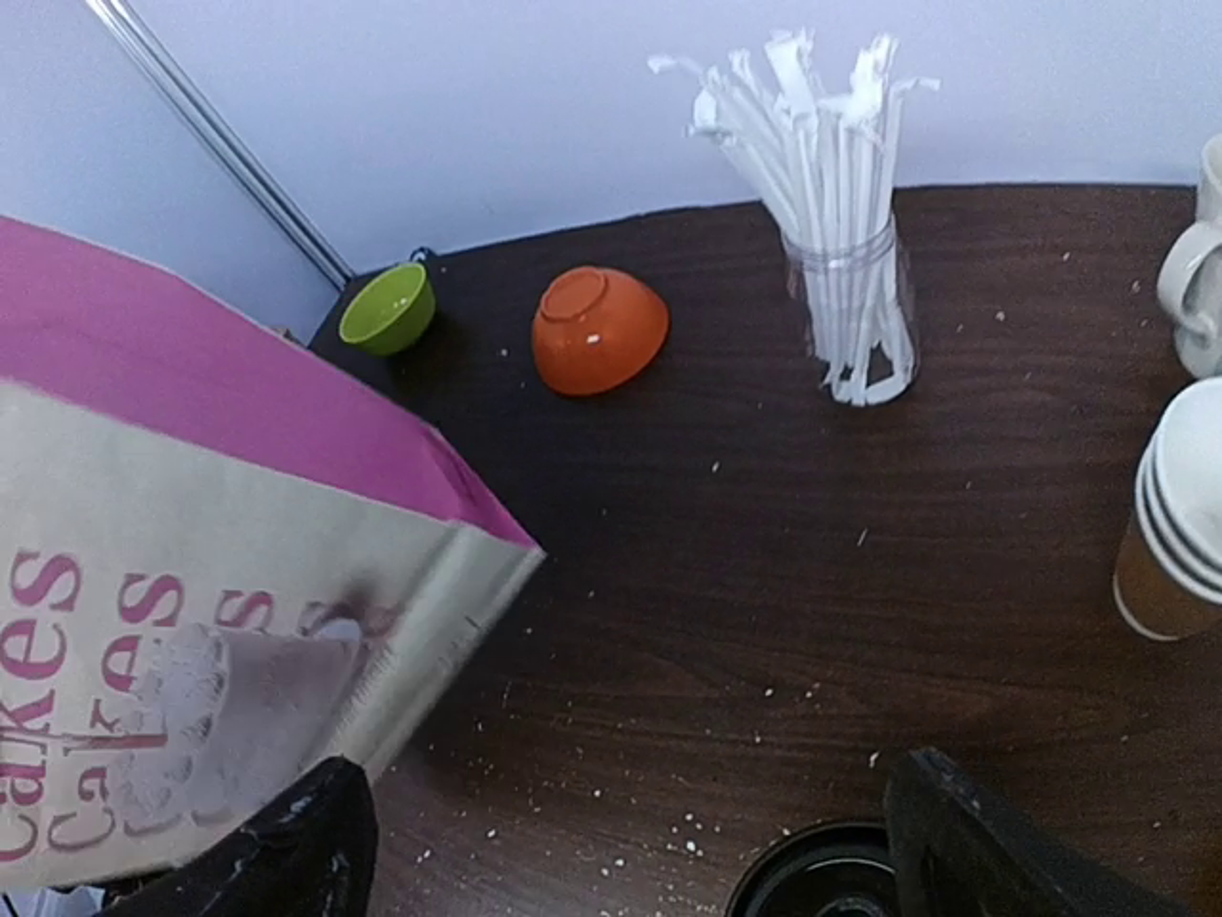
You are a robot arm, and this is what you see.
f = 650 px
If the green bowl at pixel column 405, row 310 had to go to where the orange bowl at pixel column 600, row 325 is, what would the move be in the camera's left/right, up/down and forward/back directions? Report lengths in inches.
7.7 inches right, 1.8 inches down and 5.0 inches back
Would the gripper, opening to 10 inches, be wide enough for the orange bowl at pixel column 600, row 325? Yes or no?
yes
